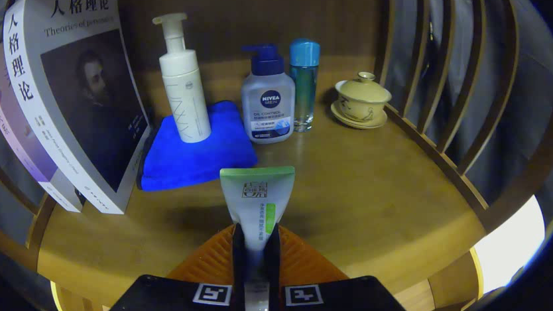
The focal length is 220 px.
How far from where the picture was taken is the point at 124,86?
0.206 m

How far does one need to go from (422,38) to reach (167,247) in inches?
16.21

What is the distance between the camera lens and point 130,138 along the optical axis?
0.722 feet

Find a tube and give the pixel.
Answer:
[257,203]

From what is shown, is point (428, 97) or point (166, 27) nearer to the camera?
point (166, 27)

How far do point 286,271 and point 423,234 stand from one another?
0.551 feet

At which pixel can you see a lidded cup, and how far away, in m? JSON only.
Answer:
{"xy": [363, 99], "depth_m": 0.271}

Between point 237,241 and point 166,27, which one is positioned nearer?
point 237,241

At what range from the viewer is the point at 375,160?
10.25 inches

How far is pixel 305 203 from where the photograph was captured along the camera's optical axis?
8.32 inches

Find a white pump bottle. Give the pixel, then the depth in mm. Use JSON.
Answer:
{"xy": [184, 87], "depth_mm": 208}

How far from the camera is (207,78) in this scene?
1.024 ft

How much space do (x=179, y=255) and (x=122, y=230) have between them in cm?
7.3

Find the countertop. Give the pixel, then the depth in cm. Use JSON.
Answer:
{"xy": [364, 199], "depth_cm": 21.2}

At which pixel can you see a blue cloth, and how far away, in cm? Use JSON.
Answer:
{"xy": [191, 150], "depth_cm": 23.5}

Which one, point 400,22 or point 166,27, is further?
point 400,22

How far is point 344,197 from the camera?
0.706ft

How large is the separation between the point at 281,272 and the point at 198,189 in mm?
159

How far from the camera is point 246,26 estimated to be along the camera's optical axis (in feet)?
0.865

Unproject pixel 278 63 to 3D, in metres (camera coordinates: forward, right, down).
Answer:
(0.211, 0.003, -0.111)

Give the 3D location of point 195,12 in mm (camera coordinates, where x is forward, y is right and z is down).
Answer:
(228, -113, -233)

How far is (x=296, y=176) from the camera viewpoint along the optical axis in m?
0.240

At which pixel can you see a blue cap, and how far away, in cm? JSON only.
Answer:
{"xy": [305, 54], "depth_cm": 22.2}
